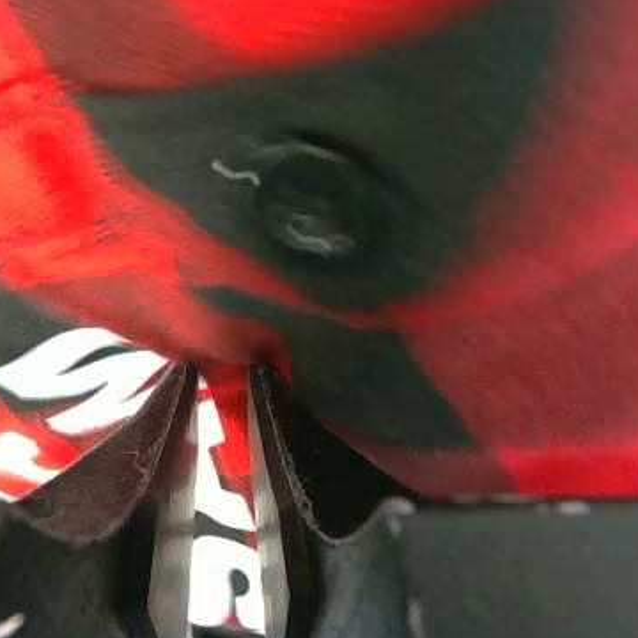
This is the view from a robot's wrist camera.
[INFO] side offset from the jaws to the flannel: 2.5 cm to the left.
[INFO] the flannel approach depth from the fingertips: 2.1 cm.
